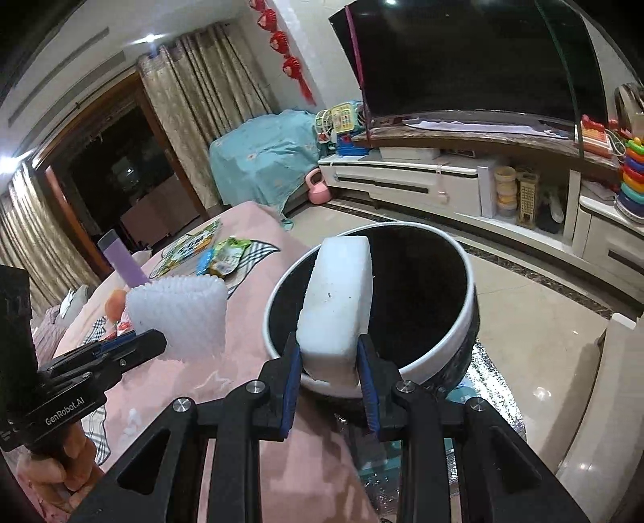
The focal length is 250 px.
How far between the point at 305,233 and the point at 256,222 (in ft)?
3.207

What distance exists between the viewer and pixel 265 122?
1.811 meters

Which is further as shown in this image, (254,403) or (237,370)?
(237,370)

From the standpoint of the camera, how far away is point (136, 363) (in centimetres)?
11.8

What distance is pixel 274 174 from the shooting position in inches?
62.08

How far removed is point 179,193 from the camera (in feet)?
10.400

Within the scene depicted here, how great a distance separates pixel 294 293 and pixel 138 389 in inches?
11.21

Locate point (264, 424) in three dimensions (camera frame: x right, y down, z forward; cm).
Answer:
(-1.9, 4.4, 6.3)

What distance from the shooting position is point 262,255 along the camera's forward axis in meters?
0.390

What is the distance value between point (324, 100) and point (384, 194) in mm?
949

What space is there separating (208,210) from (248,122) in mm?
988

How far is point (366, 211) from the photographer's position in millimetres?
1465

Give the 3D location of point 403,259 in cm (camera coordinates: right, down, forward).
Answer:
(9.3, -2.1, 29.2)

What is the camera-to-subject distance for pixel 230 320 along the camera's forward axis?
0.991ft

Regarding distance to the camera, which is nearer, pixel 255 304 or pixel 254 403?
pixel 254 403

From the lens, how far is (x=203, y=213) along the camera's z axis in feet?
7.783

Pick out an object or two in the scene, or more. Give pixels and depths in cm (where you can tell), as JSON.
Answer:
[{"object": "tablecloth", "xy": [189, 374], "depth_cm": 25.0}, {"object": "foam block", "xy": [338, 302], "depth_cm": 11.9}, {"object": "foam net", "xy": [179, 314]}]

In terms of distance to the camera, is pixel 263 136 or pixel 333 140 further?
pixel 263 136
